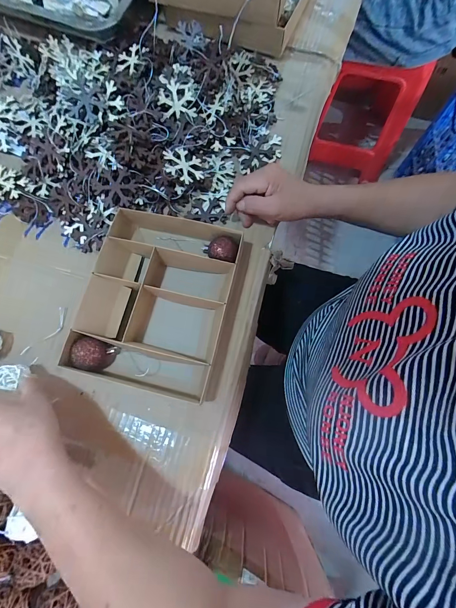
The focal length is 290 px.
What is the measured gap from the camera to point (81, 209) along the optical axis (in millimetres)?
391

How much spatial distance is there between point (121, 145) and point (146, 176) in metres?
0.048

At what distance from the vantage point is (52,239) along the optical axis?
0.402 m

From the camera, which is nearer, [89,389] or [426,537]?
[426,537]

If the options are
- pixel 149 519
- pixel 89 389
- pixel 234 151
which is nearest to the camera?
pixel 149 519

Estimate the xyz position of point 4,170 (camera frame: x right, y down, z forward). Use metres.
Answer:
(-0.320, -0.192, 0.417)

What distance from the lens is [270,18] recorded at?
0.419 m

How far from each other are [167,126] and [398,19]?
0.734 m

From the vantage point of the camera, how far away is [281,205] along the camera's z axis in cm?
35.2

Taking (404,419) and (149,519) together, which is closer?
(404,419)

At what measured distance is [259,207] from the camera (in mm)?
359

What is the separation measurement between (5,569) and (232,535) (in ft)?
1.202

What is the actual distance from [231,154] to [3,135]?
0.341m

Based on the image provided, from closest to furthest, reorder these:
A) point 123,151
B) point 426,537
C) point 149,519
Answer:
point 426,537
point 149,519
point 123,151

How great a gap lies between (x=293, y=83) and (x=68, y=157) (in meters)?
0.362

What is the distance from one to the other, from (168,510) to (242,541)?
30.9 centimetres

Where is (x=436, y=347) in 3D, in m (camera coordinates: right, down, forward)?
(0.154, 0.032, 0.216)

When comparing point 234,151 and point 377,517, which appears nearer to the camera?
point 377,517

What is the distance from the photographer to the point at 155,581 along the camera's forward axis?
0.701 feet

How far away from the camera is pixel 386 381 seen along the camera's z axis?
0.234 m

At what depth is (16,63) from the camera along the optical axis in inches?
18.01

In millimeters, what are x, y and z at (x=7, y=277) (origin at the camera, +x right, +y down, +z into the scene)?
(-294, -36, 388)

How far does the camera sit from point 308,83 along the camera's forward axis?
18.51 inches
